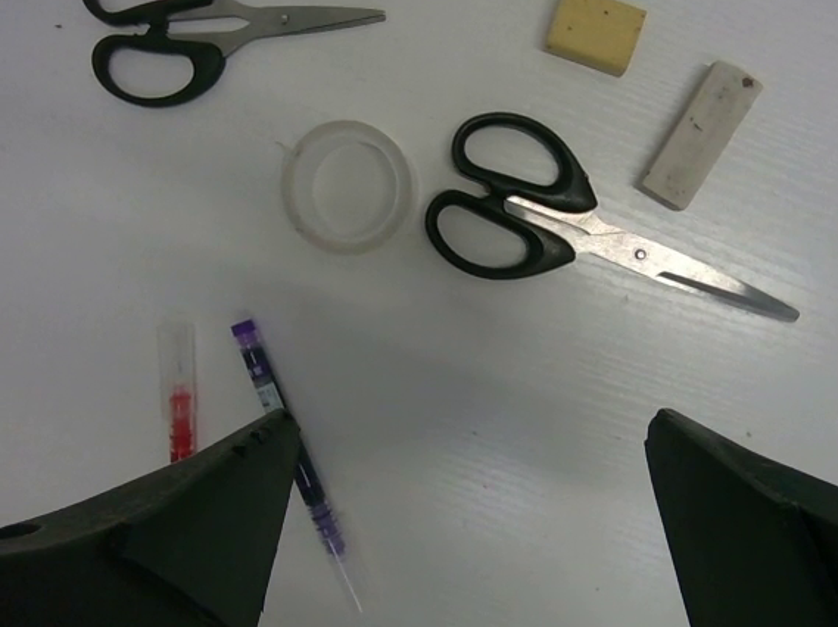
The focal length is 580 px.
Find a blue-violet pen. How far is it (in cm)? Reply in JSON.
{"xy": [310, 484], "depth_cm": 25.3}
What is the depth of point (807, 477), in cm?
9.7
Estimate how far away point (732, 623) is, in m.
0.100
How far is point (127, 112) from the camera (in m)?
0.233
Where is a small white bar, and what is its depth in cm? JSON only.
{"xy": [703, 115], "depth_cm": 21.6}
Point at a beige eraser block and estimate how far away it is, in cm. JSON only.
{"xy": [597, 30], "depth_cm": 21.2}
